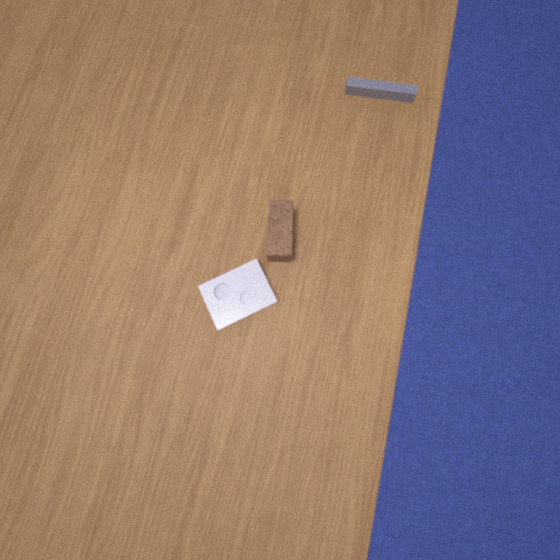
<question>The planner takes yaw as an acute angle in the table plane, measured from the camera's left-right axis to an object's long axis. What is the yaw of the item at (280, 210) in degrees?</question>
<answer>88°.</answer>
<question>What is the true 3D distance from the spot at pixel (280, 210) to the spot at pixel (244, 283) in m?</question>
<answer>0.085 m.</answer>
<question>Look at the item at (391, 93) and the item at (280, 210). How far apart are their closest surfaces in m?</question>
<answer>0.167 m.</answer>
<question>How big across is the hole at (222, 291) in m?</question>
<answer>0.019 m.</answer>
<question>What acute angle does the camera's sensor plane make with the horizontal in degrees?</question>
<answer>10°.</answer>
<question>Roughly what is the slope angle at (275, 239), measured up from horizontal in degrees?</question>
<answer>0°.</answer>
